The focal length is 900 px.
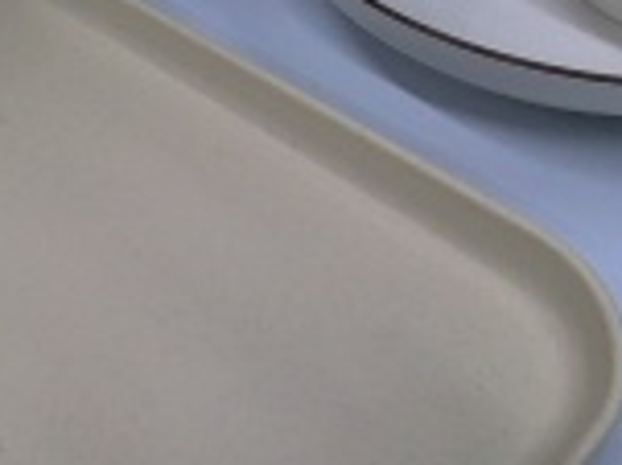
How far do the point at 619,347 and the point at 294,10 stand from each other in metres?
0.137

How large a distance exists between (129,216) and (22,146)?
38 millimetres

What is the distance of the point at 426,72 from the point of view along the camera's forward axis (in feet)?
0.822

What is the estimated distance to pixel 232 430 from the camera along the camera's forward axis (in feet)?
0.566

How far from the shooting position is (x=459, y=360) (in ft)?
0.614

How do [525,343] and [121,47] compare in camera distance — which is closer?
[525,343]

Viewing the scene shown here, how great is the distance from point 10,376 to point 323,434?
0.214 ft

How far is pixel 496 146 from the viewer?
0.767ft

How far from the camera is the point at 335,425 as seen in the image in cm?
17.5

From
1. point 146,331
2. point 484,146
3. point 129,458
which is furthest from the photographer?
point 484,146

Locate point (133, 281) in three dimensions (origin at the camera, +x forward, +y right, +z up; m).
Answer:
(0.195, -0.039, -0.011)

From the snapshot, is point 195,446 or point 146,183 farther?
point 146,183

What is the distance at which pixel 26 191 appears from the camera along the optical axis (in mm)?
211

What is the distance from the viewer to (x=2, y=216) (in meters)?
0.205

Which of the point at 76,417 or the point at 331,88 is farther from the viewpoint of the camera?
the point at 331,88

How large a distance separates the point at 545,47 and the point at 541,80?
4.5cm

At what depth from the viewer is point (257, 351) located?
0.185 m

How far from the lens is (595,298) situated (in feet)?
0.610

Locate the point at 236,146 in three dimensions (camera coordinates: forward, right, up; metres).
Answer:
(0.224, -0.019, 0.021)

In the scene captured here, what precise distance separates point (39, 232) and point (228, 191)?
0.046 meters

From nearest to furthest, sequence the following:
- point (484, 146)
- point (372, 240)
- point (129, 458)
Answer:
1. point (129, 458)
2. point (372, 240)
3. point (484, 146)

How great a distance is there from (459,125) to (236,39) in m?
0.066

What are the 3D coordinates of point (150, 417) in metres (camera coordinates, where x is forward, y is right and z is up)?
(0.173, -0.032, -0.037)
